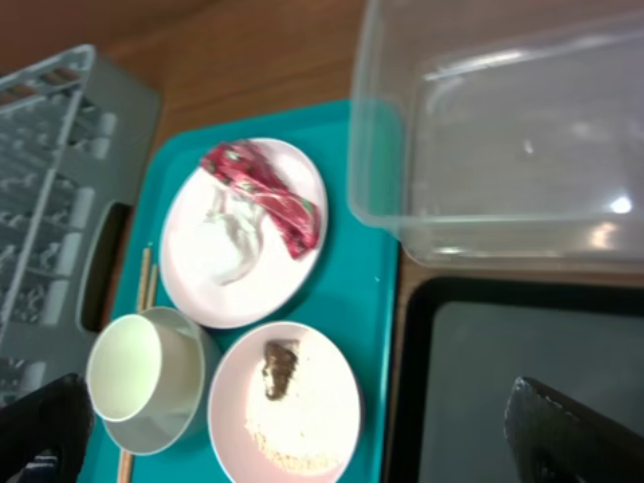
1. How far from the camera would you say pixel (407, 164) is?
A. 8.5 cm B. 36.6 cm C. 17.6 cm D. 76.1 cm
B.
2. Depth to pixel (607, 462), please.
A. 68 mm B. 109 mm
A.
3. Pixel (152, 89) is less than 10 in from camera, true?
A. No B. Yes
A.
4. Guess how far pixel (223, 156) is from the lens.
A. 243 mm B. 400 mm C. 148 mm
B.
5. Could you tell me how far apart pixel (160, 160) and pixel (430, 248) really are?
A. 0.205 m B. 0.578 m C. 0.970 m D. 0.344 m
D.
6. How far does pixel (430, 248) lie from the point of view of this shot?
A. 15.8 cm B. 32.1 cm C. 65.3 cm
B.
